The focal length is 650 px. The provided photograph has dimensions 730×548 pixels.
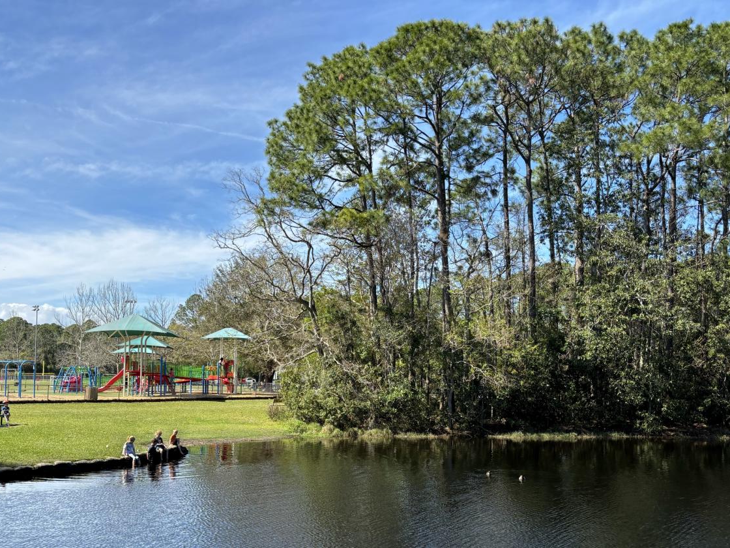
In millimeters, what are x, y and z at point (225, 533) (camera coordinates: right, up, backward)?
(-2482, -4620, -11584)

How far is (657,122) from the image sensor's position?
29217 mm

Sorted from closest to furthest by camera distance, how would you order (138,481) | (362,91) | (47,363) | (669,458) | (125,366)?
(138,481) < (669,458) < (362,91) < (125,366) < (47,363)

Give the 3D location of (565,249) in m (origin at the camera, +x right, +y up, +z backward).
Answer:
(9.63, 1.18, -31.24)

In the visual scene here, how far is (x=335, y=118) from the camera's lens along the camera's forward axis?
27.6 metres

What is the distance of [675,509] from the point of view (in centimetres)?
1409

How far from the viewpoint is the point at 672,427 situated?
2833cm

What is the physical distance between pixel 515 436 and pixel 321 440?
795 cm

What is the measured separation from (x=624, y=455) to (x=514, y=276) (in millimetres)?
9538

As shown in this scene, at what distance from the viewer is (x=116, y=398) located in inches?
1395

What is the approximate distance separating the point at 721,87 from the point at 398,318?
18.3 meters

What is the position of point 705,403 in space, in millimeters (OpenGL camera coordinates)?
(14462, -5494, -27610)

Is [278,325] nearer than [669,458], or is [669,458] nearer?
[669,458]

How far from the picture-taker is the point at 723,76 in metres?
29.3

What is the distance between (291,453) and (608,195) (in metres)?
19.8

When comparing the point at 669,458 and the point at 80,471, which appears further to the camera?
the point at 669,458

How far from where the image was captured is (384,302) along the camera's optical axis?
26.7 meters

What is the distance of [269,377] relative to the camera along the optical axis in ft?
185

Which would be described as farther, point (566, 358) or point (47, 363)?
point (47, 363)

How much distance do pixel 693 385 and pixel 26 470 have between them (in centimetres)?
2545

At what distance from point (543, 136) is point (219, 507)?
2412cm

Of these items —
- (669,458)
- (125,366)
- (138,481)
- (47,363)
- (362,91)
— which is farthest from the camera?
(47,363)

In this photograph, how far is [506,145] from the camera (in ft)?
100
